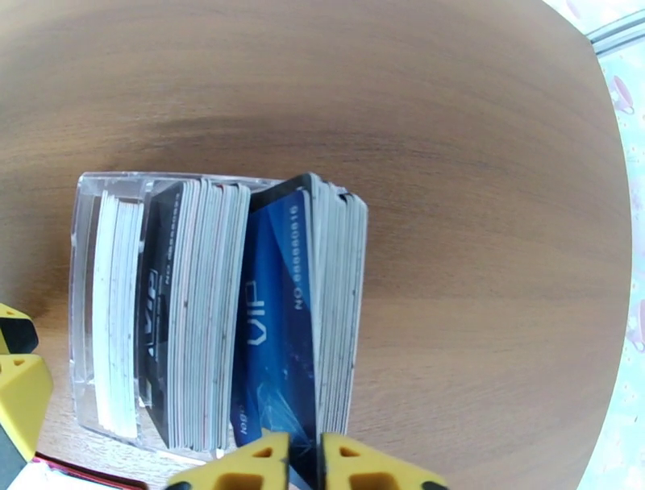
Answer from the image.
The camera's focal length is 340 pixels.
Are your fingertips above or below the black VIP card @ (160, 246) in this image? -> below
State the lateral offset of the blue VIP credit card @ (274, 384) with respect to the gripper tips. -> left 1.4 cm
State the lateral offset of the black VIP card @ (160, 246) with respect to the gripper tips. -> left 5.2 cm
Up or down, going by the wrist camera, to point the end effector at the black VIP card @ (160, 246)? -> up
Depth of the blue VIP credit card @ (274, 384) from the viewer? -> 8.8 cm
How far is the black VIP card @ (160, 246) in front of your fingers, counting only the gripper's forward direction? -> 3.3 cm
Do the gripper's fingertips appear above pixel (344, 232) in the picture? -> no
